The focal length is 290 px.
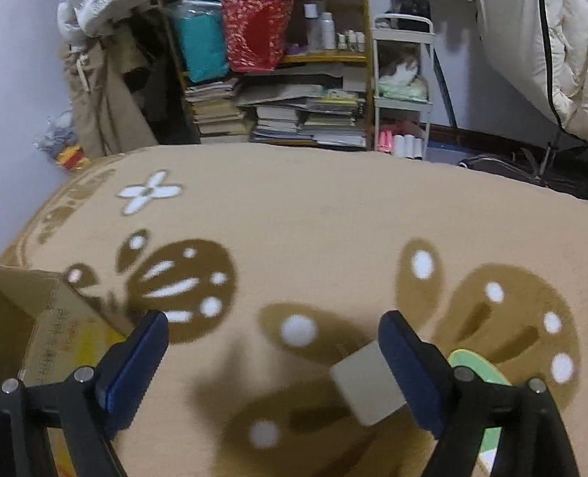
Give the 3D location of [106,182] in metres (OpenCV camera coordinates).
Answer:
(-0.312, -0.095, 0.412)

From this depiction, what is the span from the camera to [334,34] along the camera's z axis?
32.67 inches

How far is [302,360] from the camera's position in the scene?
0.204 metres

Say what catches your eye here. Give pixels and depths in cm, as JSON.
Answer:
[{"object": "cluttered shelf", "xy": [275, 61], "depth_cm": 78.7}, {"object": "beige rug", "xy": [322, 222], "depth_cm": 29.6}, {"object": "small white square block", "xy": [362, 386], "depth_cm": 16.8}]

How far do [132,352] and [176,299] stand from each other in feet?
0.576

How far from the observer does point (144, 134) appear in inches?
39.03

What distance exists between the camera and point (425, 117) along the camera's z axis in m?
1.071

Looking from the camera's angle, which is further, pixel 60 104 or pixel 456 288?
pixel 60 104

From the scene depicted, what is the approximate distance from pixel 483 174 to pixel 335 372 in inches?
13.35

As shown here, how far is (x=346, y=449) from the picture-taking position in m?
0.156

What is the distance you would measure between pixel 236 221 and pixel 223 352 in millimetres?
144

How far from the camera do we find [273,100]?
0.956 m

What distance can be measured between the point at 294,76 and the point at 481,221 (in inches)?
35.51

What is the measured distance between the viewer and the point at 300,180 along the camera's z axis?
0.348 m

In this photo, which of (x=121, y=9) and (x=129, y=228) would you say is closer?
(x=129, y=228)

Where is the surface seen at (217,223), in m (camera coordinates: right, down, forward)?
(-0.081, -0.016, 0.305)

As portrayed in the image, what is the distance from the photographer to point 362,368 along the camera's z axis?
0.583 ft
